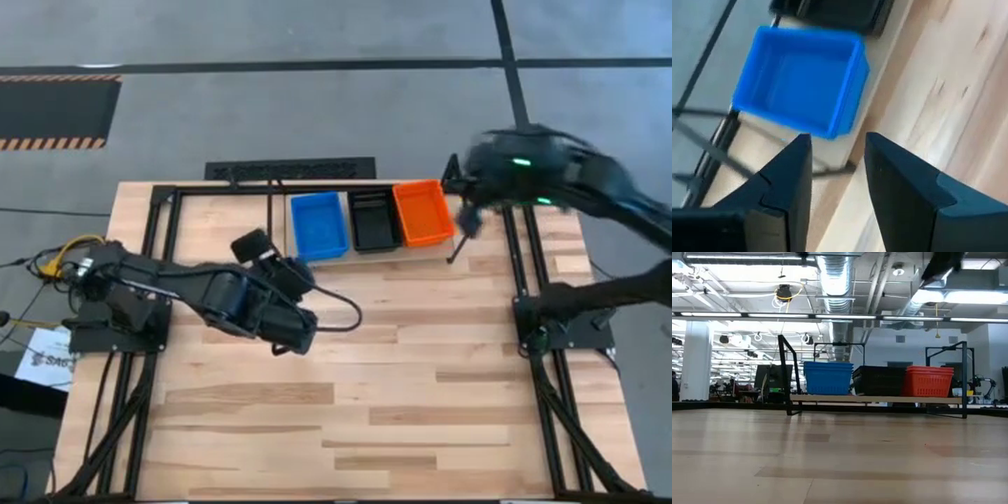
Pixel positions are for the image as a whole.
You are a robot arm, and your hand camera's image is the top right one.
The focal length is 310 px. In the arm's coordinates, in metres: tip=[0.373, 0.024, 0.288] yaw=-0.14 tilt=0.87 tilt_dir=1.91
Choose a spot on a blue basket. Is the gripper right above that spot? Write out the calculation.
Blue basket: at (801, 91)
Going straight down, the gripper lands at: (945, 197)
Gap right in the picture ≈ -0.156 m
Gap up in the picture ≈ 0.143 m
Picture right, in the arm's axes = (cos(yaw), sin(yaw)) = (cos(-0.14), sin(-0.14)) = (0.990, -0.140)
Picture up, in the arm's axes = (-sin(yaw), cos(yaw)) = (0.140, 0.990)
Move = gap right * picture right + gap up * picture up = -0.156 * (0.990, -0.140) + 0.143 * (0.140, 0.990) = (-0.134, 0.163) m
New position = tip + move = (0.373, 0.024) + (-0.134, 0.163) = (0.239, 0.187) m
Length of the move = sqrt((-0.134)^2 + 0.163^2) = 0.211 m
Lined up (within 0.02 m)? 0.211 >= 0.02, so no
